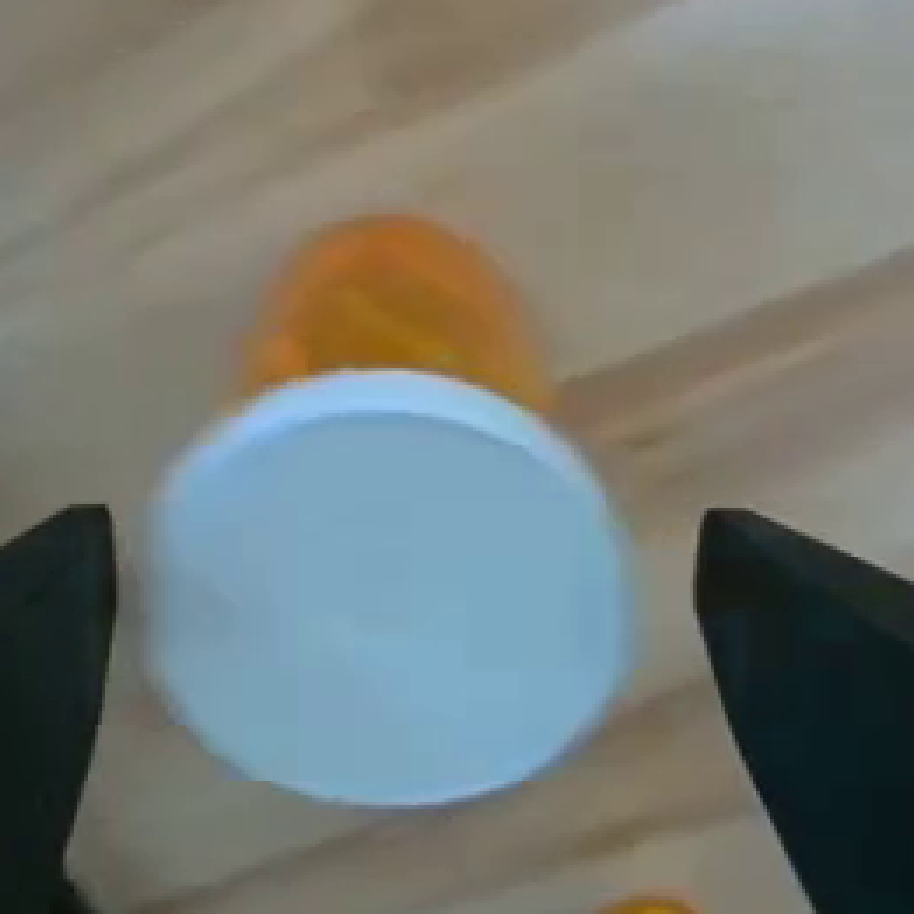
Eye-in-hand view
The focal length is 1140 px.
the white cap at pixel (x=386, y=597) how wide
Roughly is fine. Something like 0.04 m.
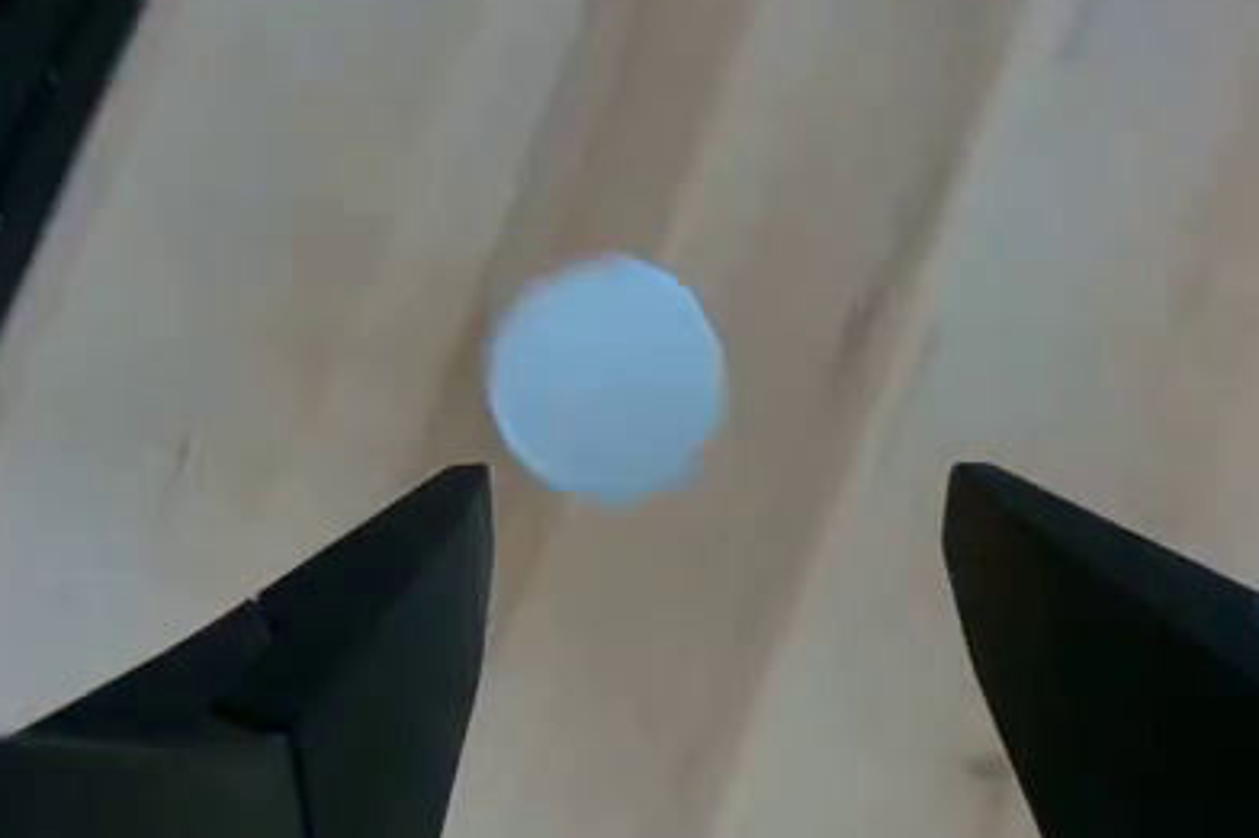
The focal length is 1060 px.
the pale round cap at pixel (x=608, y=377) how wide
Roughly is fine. Something like 0.03 m.
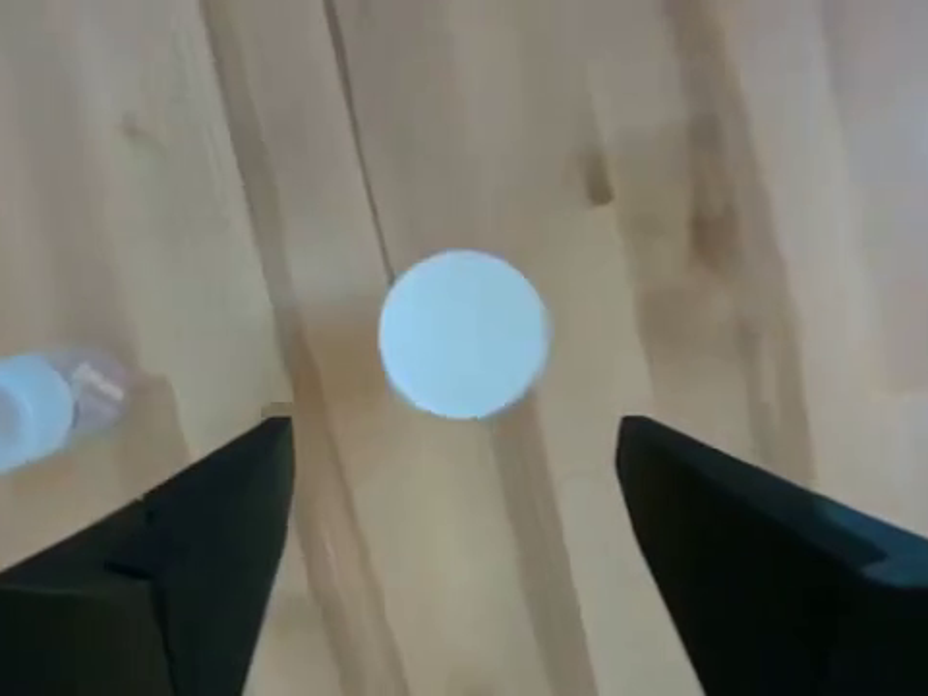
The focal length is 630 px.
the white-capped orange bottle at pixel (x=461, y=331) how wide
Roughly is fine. Something like 0.05 m.
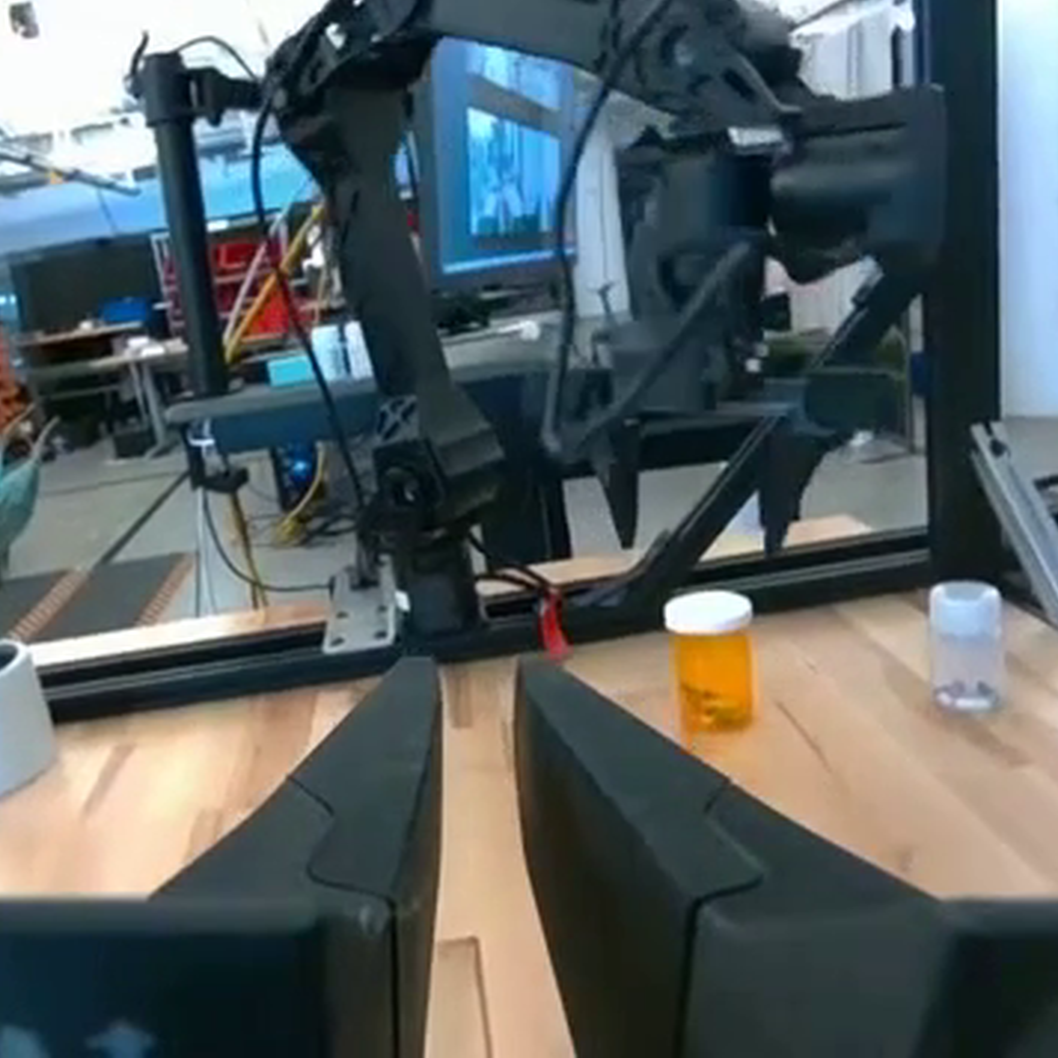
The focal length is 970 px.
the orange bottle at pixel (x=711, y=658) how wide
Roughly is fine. Something like 0.04 m.
